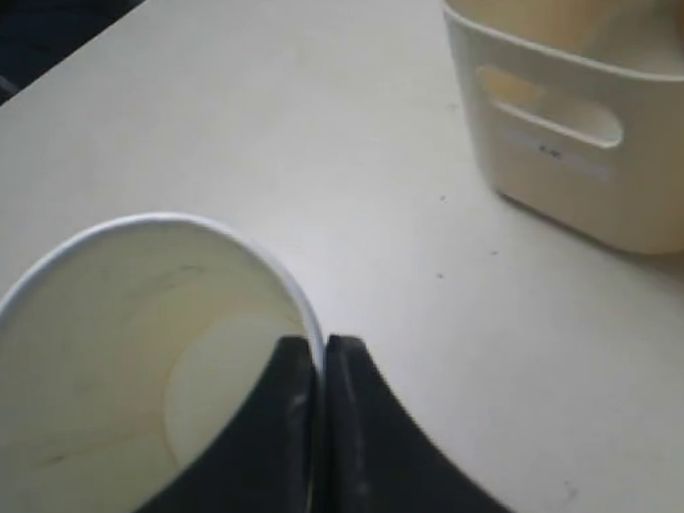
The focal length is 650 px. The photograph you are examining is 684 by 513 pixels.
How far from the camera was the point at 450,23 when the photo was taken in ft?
1.052

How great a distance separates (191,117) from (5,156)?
0.620ft

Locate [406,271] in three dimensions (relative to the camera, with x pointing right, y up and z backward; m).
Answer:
(0.041, -0.009, -0.412)

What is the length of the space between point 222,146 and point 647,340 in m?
0.338

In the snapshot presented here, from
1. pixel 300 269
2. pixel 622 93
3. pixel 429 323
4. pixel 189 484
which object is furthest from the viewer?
pixel 300 269

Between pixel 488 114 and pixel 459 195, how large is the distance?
0.286ft

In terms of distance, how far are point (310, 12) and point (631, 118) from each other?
388 mm

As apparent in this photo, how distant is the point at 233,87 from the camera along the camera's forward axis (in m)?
0.565

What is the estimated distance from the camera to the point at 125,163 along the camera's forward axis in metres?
0.547

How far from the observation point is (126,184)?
531 millimetres

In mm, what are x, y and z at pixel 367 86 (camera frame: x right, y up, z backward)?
(20, 137, -518)

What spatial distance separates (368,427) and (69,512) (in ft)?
0.286

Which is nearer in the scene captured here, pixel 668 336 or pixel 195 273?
pixel 195 273

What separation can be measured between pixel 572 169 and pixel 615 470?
5.79 inches

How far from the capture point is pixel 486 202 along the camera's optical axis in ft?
1.396

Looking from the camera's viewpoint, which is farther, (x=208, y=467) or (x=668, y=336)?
(x=668, y=336)

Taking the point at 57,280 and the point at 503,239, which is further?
the point at 503,239

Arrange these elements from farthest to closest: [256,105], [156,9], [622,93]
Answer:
[156,9] → [256,105] → [622,93]

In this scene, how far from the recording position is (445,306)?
0.392m

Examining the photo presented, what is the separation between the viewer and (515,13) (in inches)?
15.92

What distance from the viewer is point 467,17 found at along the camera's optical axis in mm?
363

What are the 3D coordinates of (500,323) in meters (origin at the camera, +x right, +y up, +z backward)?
(0.090, -0.037, -0.377)

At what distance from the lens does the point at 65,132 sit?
0.595 m
